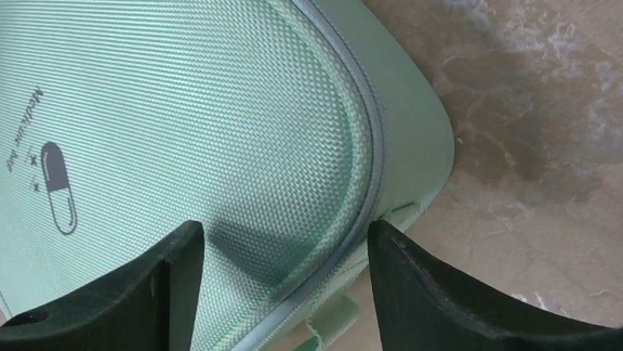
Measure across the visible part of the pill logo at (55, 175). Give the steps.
Physical span ~ 4.1 cm
Endpoints: (48, 142), (68, 234)
Span in pixels = sqrt((68 - 48)**2 + (234 - 142)**2) = 94 px
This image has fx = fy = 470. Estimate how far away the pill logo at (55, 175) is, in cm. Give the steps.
Depth = focal length * physical span / span in pixels = 470 * 4.1 / 94 = 20.5 cm
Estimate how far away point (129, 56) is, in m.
0.165
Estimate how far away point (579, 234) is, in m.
0.175
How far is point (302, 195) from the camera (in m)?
0.131
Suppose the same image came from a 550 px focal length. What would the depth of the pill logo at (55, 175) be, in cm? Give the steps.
Depth = focal length * physical span / span in pixels = 550 * 4.1 / 94 = 24.0 cm
